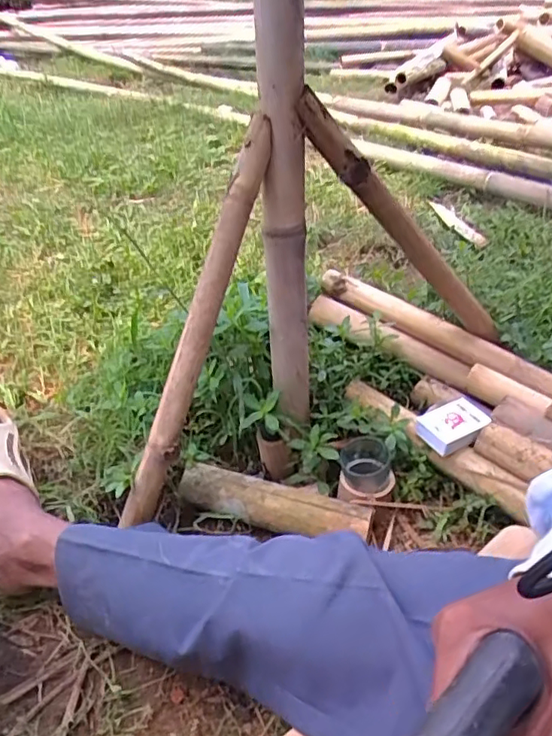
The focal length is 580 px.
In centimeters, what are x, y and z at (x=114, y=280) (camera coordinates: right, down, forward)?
(-32.2, -17.5, 115.9)

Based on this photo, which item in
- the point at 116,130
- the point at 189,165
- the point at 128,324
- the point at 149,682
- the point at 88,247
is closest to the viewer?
the point at 149,682

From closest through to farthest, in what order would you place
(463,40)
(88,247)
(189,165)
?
(88,247) → (189,165) → (463,40)

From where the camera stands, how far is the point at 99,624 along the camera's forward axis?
0.64 metres

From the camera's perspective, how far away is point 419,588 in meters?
0.48

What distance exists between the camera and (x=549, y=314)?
108.5cm

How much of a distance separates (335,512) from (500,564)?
0.31m

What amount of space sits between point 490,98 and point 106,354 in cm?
174.2

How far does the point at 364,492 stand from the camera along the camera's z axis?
2.667ft

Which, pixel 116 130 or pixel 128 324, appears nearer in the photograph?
pixel 128 324

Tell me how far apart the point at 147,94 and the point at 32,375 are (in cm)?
165.2

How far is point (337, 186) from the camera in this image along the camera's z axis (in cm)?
159.6

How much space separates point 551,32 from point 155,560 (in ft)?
7.82

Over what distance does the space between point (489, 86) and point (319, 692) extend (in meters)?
2.23

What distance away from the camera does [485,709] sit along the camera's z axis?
272 mm

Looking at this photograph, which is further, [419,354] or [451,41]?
[451,41]

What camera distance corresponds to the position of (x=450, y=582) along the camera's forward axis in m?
0.49

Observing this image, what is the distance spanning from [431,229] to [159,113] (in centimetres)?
124.0

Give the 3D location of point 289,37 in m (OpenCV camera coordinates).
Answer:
(0.014, -0.363, 0.639)

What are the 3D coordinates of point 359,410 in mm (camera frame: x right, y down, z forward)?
(125, 63, 866)

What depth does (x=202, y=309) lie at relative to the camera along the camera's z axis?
724 mm

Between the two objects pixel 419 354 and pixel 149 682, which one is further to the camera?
pixel 419 354

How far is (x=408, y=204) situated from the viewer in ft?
4.97
